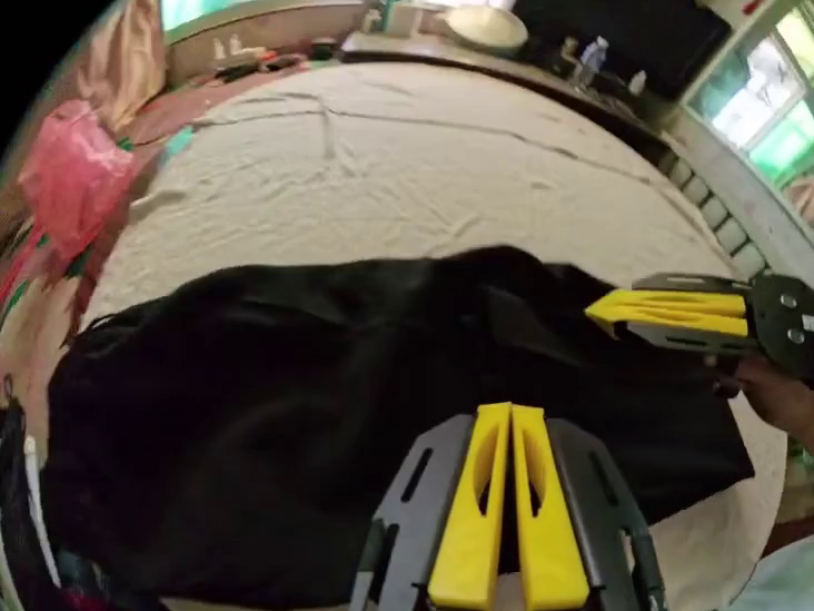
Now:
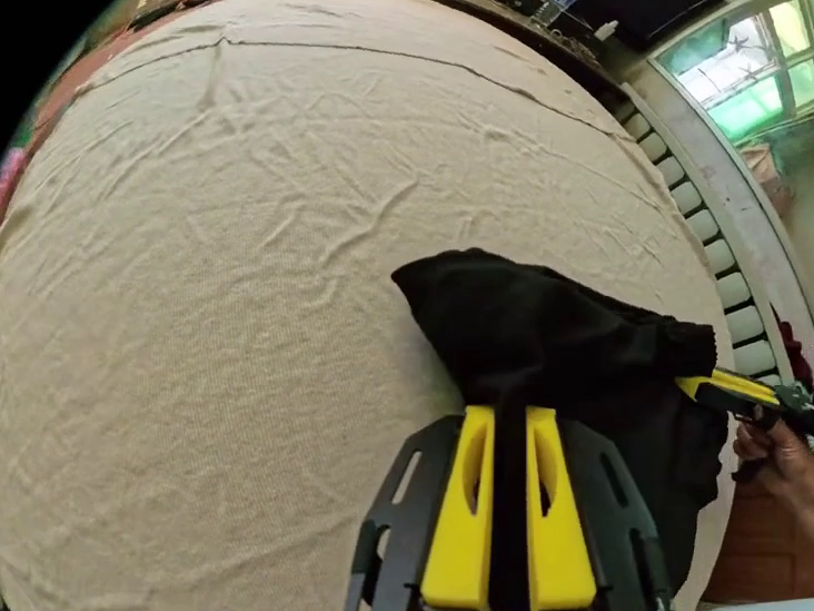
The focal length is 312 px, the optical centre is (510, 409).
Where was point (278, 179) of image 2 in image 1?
[388, 208]
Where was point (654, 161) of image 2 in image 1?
[696, 202]
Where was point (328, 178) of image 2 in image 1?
[422, 210]
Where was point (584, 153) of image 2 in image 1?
[618, 196]
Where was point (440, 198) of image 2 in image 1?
[498, 226]
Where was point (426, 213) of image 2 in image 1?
[487, 235]
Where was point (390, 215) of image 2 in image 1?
[463, 235]
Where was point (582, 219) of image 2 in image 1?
[612, 244]
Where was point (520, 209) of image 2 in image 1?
[559, 236]
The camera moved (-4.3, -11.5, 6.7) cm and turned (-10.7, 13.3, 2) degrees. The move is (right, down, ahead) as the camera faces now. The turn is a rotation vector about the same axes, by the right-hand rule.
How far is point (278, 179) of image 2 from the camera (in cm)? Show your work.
Same point in image 1: (388, 208)
Lens distortion: too large to triangulate
Depth ~ 16.2 cm
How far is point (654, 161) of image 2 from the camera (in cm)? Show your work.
Same point in image 1: (696, 202)
Lens distortion: too large to triangulate
Depth ~ 108.9 cm
